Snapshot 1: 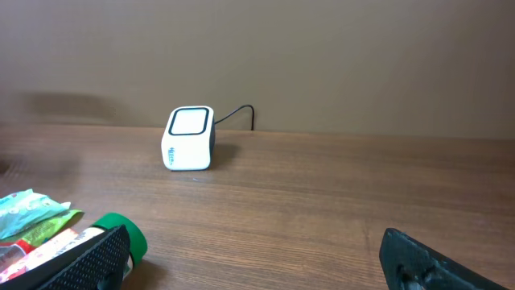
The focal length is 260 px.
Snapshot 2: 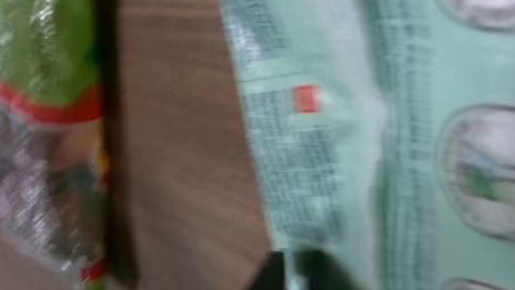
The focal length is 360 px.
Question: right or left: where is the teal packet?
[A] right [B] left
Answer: A

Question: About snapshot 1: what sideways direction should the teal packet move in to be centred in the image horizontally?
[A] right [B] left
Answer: A

